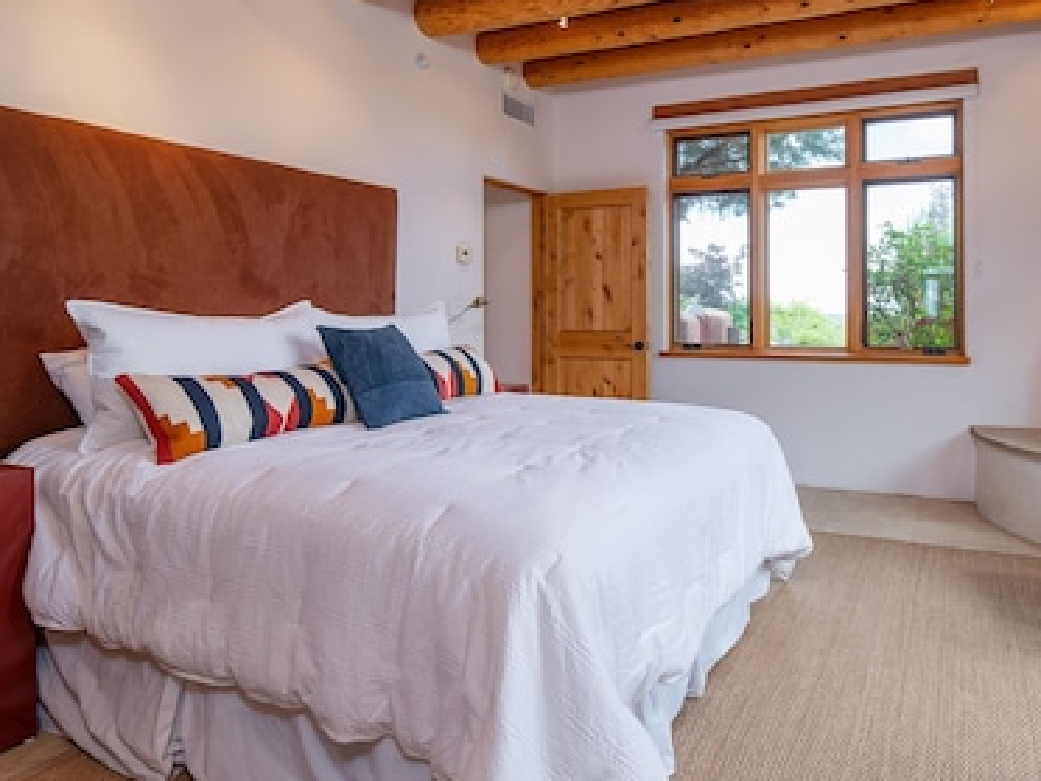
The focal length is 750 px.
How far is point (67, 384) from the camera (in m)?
2.44
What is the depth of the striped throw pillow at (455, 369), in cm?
327.5
